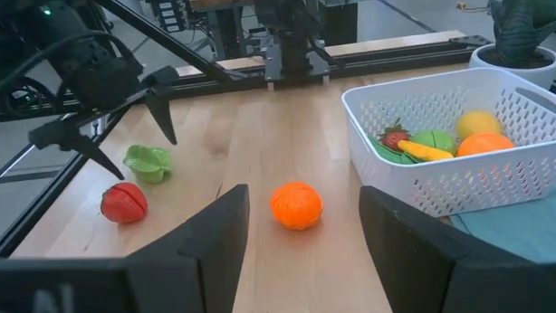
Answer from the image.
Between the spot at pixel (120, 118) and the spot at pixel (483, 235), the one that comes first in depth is the spot at pixel (483, 235).
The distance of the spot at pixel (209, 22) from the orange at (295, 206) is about 180 centimetres.
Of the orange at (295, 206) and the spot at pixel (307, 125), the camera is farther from the spot at pixel (307, 125).
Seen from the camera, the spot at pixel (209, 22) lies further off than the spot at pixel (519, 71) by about 144 centimetres.
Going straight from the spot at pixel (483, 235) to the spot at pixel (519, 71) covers 23 centimetres.
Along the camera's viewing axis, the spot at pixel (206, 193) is 37 centimetres out.
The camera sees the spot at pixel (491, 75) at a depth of 34 centimetres.
